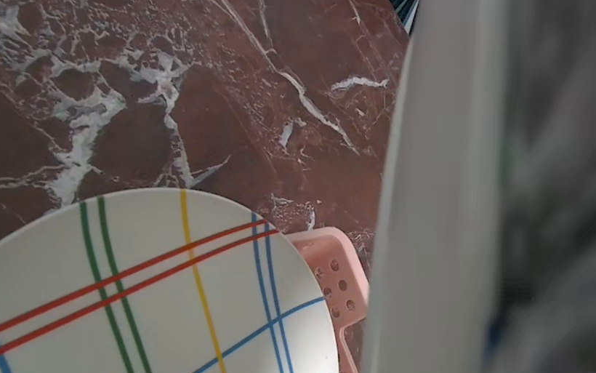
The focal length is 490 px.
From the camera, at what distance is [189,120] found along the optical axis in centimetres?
41.6

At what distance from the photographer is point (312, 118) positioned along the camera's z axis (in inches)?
20.44

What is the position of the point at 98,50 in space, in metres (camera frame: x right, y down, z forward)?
(-0.137, -0.086, 0.391)

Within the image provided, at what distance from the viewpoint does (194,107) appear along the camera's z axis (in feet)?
1.391

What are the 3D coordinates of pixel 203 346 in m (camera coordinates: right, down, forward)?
(-0.049, 0.082, 0.262)

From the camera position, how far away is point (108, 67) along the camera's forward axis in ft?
1.280

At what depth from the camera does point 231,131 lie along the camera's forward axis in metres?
0.440

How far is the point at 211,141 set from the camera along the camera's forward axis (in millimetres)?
421

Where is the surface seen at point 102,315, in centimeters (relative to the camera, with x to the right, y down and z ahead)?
(-8.5, 5.5, 22.6)

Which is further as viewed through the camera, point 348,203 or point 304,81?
point 304,81

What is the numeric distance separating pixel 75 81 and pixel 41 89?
0.077 feet

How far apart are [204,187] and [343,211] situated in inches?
5.99

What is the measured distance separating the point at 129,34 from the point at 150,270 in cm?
23.0

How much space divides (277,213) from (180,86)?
12.0 cm

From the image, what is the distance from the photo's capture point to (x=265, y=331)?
29.4 cm

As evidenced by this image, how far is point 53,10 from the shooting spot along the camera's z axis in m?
0.382

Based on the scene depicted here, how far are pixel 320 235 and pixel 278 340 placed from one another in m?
0.073

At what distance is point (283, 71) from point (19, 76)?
23.9cm

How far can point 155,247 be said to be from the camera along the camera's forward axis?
0.802 ft
